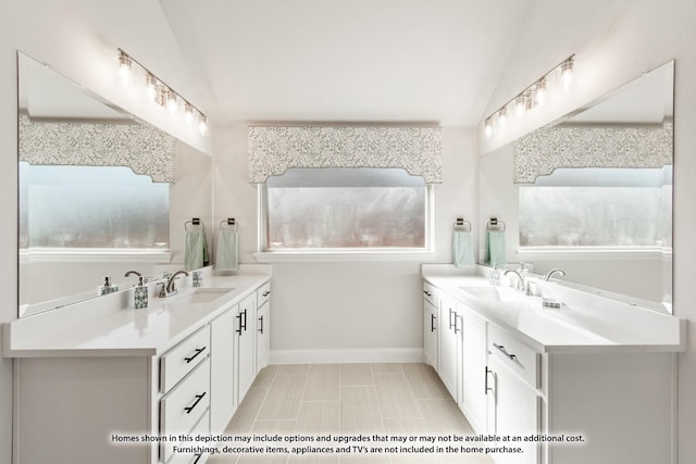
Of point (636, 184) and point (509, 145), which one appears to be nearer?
point (636, 184)

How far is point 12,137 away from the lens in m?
1.43

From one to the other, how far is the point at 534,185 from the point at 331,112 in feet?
5.93

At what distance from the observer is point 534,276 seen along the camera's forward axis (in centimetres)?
255

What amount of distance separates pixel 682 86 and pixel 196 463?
2.68 metres

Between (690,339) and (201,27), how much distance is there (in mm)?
3204

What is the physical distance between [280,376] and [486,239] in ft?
7.23

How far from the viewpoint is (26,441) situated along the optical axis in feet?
4.50

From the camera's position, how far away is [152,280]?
2.43 metres

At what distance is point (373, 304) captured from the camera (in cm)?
356

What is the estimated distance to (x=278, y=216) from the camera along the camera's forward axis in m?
3.68

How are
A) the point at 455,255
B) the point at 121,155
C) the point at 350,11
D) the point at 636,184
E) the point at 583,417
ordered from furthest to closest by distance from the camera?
the point at 455,255 → the point at 350,11 → the point at 121,155 → the point at 636,184 → the point at 583,417

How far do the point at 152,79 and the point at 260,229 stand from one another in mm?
1571

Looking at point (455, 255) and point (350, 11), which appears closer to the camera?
point (350, 11)

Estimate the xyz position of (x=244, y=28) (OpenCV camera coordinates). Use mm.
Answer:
(-729, -1428, 2613)

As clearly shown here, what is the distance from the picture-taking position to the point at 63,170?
1711 mm

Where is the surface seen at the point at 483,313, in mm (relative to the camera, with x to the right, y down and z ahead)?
(743, 448, 2043)

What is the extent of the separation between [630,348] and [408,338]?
2.25 metres

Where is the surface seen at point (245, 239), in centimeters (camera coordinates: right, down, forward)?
(-98, 7, 354)

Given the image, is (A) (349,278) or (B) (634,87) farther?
(A) (349,278)

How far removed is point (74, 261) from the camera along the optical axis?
1.78 meters

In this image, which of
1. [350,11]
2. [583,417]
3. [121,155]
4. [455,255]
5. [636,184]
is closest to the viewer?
[583,417]

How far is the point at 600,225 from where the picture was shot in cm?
195
